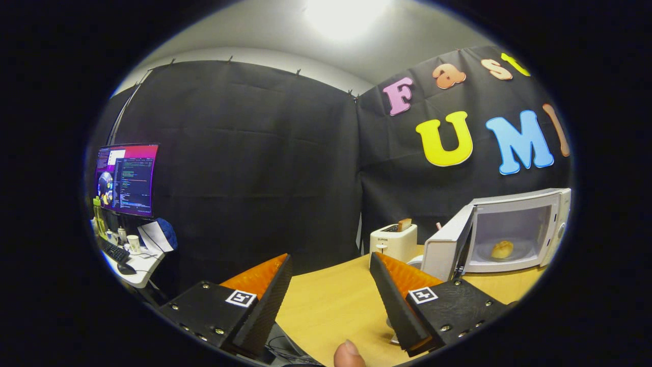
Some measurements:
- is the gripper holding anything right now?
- no, it looks empty
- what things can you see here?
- toaster, microwave, table, monitor, colourful letters, black curtains, cups, a fingertip
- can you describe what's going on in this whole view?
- it's a fisheye view over a wooden-looking table with a toaster and an open microwave that has a bread-like item inside. black curtains hang behind, with colourful letters on the right one. off to the left there's a desk with a lit monitor and some cups.
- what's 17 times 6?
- 102
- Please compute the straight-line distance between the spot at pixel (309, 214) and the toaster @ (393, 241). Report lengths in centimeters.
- The distance is about 52.9 cm.
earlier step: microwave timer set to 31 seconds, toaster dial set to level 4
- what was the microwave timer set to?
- 31 seconds
